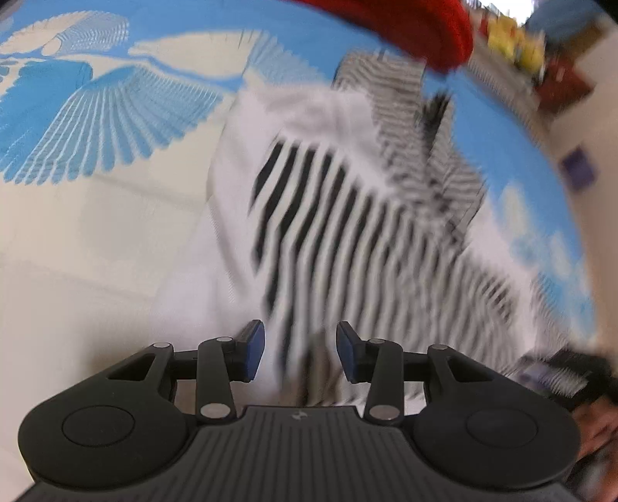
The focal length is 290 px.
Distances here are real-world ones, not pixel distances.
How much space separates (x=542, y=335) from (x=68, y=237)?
0.634 meters

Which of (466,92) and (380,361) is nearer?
(380,361)

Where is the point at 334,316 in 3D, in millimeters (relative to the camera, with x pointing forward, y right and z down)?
(209, 24, 43)

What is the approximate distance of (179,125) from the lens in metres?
0.217

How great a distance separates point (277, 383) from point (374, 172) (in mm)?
223

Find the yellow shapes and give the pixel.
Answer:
[514, 43]

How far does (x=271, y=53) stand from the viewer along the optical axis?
311mm

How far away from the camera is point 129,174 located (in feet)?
0.606

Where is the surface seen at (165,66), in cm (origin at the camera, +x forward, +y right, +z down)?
(22.9, -14.5, -20.3)

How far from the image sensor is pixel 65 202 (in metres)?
0.155

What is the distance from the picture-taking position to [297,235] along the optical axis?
0.217 m

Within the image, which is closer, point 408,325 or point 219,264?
point 219,264

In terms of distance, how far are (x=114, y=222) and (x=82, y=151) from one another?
7.8 centimetres

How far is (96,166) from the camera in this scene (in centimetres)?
17.4

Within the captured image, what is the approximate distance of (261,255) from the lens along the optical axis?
0.200 m

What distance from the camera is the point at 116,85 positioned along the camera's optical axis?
0.199m

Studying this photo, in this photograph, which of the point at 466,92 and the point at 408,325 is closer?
the point at 408,325
